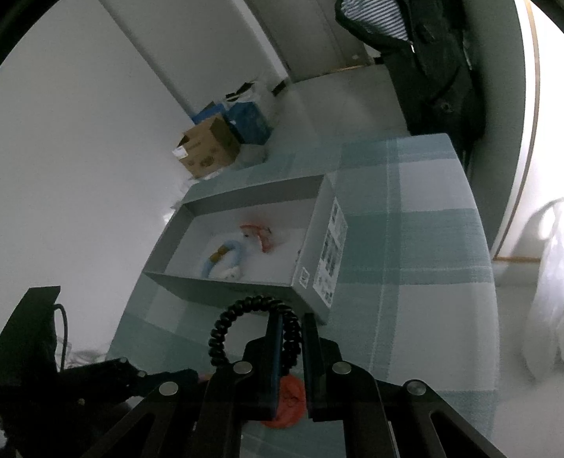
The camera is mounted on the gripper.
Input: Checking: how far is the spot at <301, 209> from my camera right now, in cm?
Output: 21.6
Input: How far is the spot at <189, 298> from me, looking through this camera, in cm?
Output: 23.7
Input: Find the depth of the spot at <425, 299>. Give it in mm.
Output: 140
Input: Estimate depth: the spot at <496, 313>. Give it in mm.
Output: 106
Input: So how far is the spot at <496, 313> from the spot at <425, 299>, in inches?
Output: 2.2
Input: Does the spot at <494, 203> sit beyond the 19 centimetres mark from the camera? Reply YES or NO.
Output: YES
